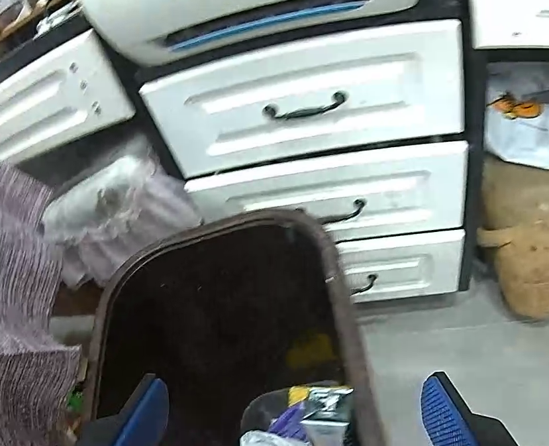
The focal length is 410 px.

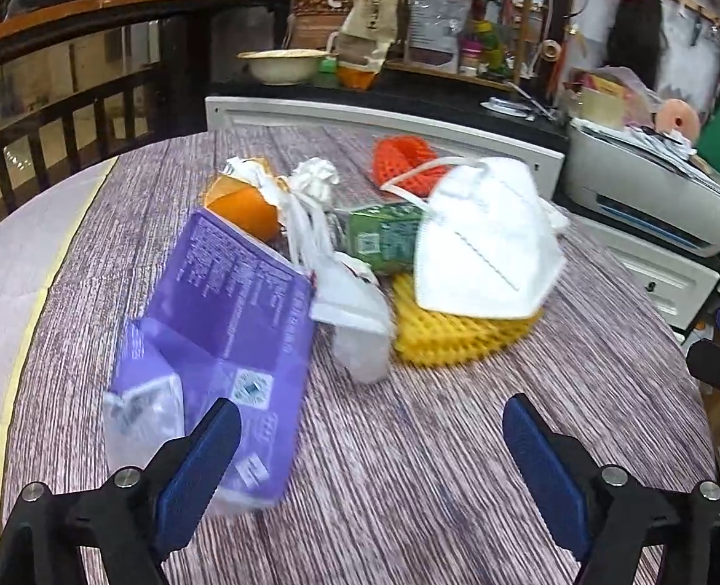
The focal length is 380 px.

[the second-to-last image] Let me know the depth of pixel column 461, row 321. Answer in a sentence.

The camera is separated from pixel column 461, row 321 by 78 centimeters.

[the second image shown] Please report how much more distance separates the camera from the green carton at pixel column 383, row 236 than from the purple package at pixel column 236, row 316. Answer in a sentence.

Relative to the purple package at pixel column 236, row 316, the green carton at pixel column 383, row 236 is further back by 3 centimeters.

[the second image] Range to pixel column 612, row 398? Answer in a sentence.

Pixel column 612, row 398 has a depth from the camera of 20 centimeters.

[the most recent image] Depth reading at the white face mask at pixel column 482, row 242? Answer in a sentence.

The white face mask at pixel column 482, row 242 has a depth from the camera of 22 centimeters.

